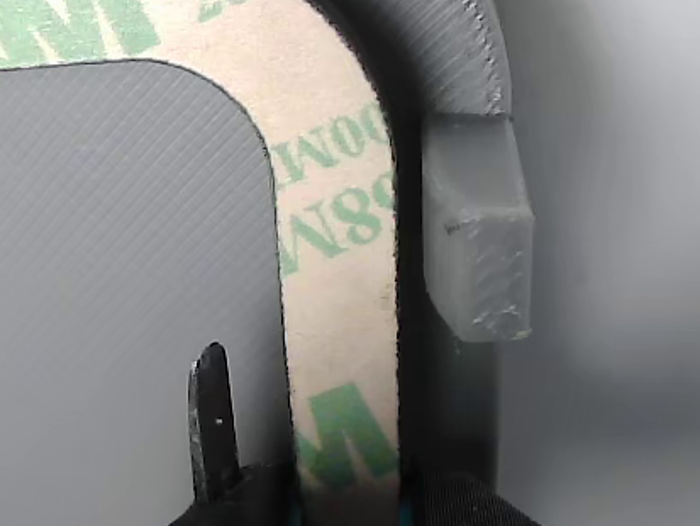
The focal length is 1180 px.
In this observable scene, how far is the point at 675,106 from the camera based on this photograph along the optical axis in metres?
0.16

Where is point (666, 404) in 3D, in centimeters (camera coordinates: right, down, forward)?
(5.3, 2.4, 19.0)

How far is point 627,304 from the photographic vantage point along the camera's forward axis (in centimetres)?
18.1

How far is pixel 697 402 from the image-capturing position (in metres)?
0.19

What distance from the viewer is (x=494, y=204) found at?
9.6 centimetres

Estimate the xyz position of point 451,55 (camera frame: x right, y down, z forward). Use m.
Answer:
(0.010, -0.020, 0.109)

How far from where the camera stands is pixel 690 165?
168mm

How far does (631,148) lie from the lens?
16.8 centimetres

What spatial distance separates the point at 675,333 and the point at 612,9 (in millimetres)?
56

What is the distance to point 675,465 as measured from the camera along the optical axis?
0.20 metres

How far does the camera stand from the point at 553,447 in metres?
0.20

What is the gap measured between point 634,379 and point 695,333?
0.51 inches

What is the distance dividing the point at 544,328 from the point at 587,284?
1.0 cm

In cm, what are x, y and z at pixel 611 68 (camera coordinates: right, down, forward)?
(3.7, -2.8, 16.2)

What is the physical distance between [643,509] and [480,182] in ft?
0.40

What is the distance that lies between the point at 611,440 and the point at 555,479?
1.2 centimetres

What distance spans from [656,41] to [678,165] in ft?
0.07

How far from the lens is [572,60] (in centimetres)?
16.1
